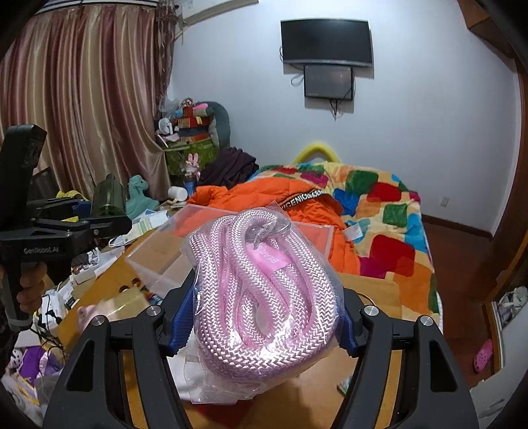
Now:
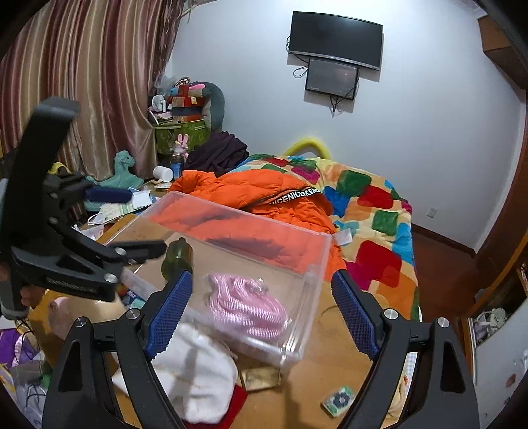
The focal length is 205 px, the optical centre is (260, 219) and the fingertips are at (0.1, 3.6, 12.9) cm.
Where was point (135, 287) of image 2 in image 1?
[160, 292]
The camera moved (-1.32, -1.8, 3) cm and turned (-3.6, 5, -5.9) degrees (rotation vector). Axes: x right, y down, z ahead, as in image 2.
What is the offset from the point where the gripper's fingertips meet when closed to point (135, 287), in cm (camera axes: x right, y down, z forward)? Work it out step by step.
Match in image 1: (160, 292)
Lens distortion: too large to triangulate
Depth ≈ 19.5 cm
Right of the camera ≈ -14.4 cm
Down from the camera ≈ 7.9 cm
Offset = (right, down, depth) − fingertips = (-14.4, 7.9, 19.5) − (0.1, 3.6, 12.9) = (-14.5, 4.3, 6.6) cm
Would closing now pinch that exact spot? no
